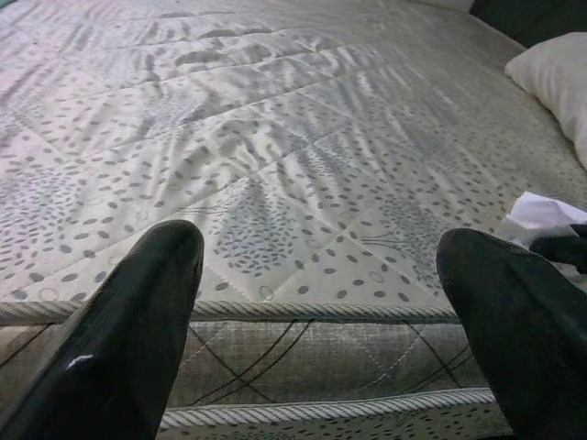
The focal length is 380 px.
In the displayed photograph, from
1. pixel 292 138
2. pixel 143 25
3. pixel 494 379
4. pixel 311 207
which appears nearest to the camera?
pixel 494 379

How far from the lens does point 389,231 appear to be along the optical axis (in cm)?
32.5

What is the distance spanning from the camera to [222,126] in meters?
0.40

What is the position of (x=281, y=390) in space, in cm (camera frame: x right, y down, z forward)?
(-1.1, 11.3, 24.4)

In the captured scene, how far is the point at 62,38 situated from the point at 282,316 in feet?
1.57

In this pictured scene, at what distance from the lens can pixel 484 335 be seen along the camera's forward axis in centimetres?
8.1

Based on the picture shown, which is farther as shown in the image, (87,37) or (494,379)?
(87,37)

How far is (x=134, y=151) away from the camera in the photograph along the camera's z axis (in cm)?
33.3

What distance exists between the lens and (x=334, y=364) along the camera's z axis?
24.7 cm

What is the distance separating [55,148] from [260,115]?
0.21 m

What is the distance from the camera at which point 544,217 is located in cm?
33.0

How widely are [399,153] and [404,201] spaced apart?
0.10 metres

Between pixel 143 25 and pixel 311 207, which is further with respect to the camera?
pixel 143 25

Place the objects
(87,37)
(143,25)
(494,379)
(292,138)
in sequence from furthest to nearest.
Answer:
(143,25) > (87,37) > (292,138) > (494,379)

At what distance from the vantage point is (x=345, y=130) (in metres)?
0.45

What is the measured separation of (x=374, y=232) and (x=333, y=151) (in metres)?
0.12

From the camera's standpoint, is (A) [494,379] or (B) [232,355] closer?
(A) [494,379]

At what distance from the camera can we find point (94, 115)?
0.36 m

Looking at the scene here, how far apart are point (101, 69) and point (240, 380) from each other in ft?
1.31

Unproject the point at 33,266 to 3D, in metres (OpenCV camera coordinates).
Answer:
(-0.163, 0.028, 0.226)

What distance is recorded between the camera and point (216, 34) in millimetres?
615

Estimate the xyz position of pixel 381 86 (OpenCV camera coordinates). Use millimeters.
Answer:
(136, -219, 607)

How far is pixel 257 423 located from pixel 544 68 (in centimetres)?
88.9
